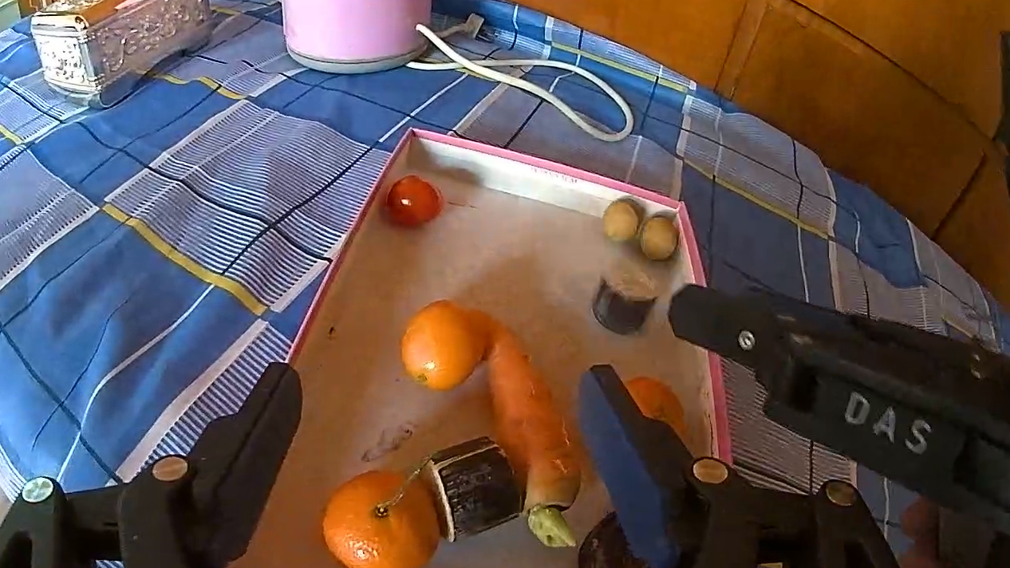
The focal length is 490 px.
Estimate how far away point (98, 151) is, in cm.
31.6
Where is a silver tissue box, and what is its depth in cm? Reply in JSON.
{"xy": [124, 34], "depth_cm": 35.2}
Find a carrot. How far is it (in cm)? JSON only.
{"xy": [530, 417], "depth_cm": 17.8}
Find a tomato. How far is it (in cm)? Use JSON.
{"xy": [412, 200], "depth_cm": 26.9}
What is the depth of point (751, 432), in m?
0.21
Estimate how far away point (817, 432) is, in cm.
6.9
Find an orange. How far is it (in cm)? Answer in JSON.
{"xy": [440, 343], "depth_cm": 19.4}
